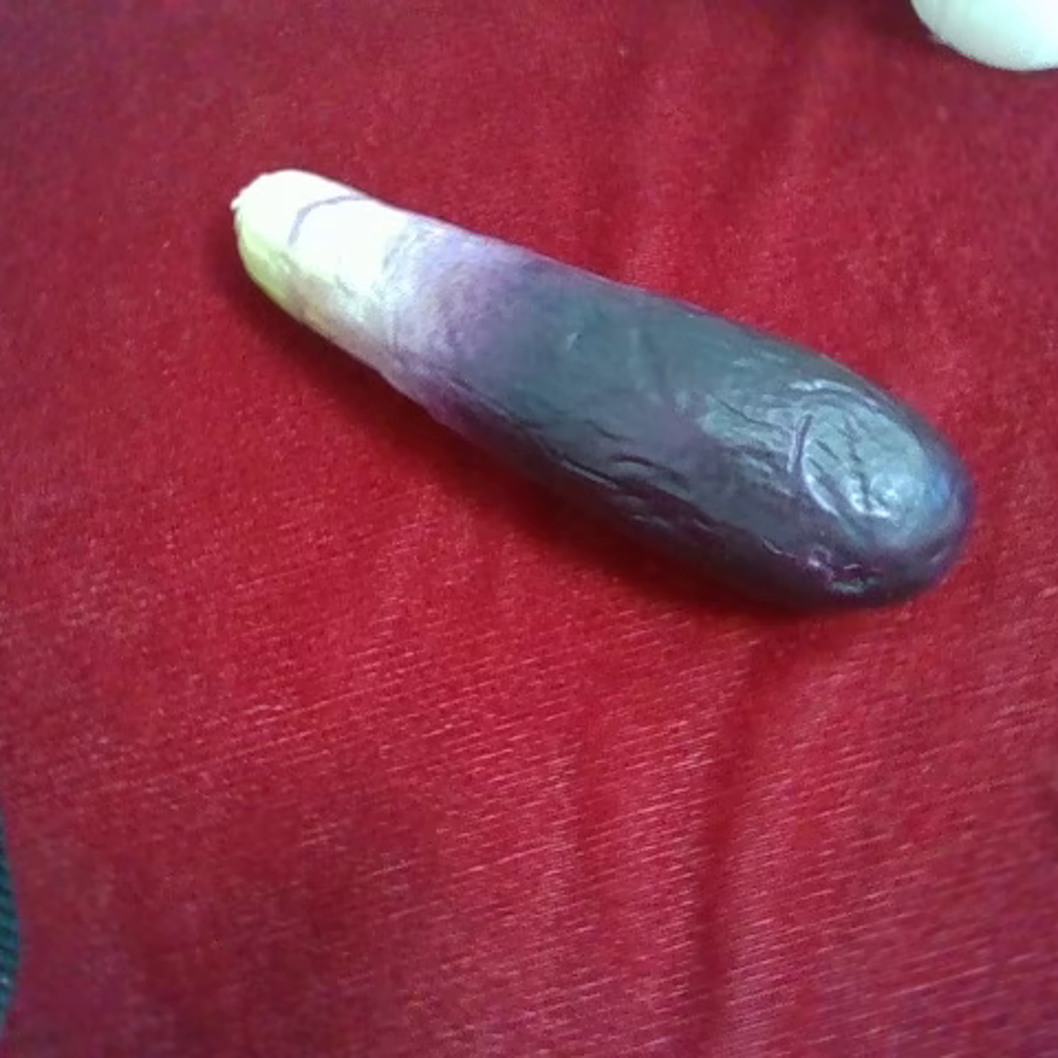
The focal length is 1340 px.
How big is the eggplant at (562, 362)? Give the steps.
True size ≈ 15.6 cm
Edges: (235, 199), (955, 559)
Apparent size = √((955 − 235)² + (559 − 199)²) = 805 px
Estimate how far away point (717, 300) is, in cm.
27.8
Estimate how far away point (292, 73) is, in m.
0.305
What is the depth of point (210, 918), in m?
0.240
